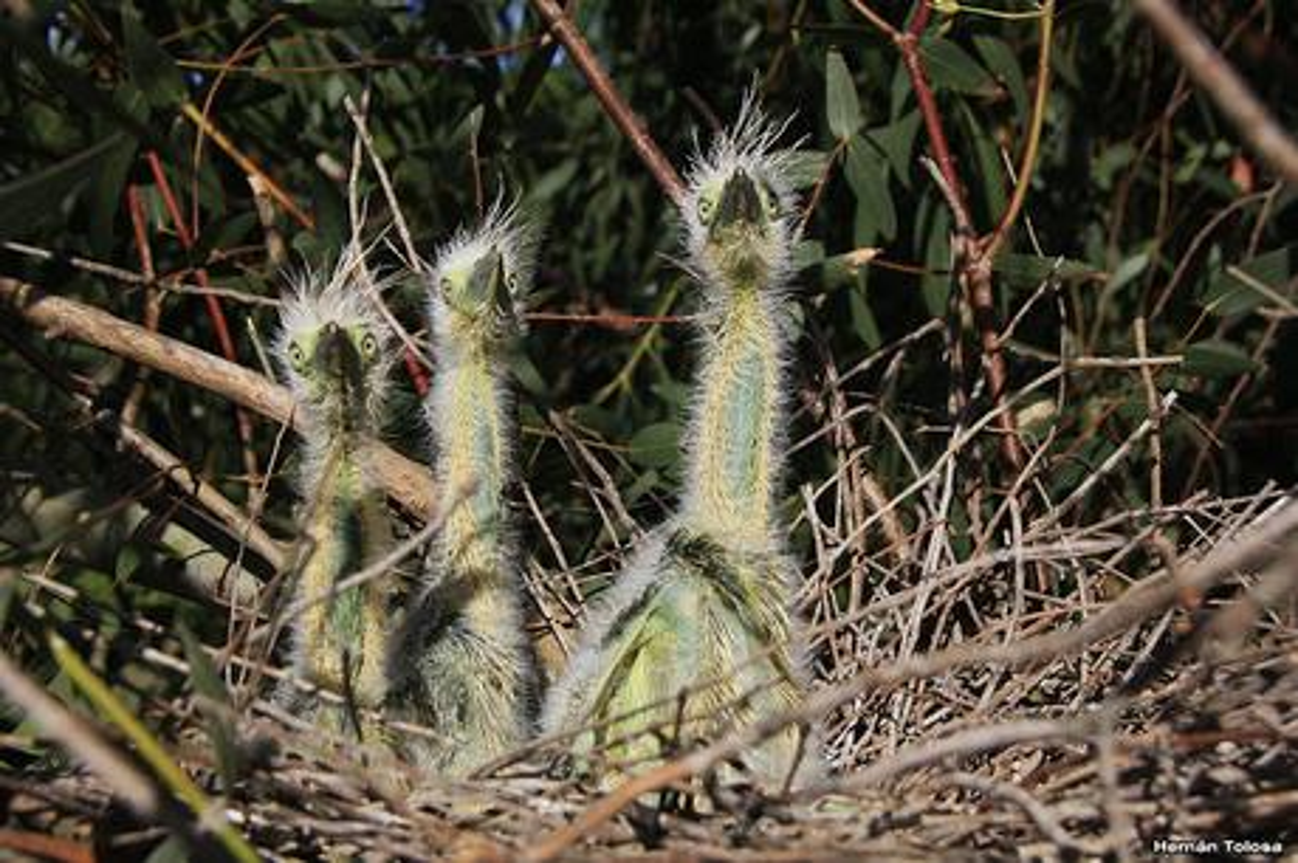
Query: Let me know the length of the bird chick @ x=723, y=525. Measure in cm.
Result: It's about 25.0cm long.
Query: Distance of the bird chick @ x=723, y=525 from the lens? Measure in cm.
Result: Approximately 103.7cm.
